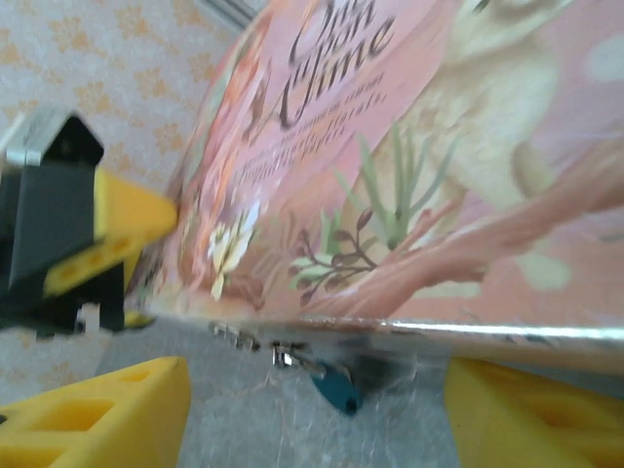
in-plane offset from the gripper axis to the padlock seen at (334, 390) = 0.007 m to the right, 0.051 m down
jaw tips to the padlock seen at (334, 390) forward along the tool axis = 0.040 m
